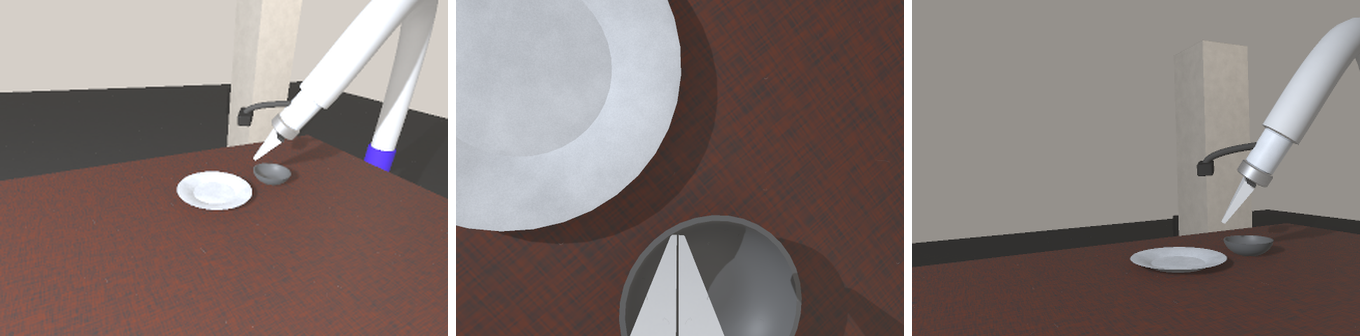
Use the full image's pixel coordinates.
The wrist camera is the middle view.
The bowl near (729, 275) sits 0.089 metres from the gripper's fingertips.
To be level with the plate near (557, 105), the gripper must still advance 0.080 metres.
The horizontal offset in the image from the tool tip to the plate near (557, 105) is 0.069 metres to the left.
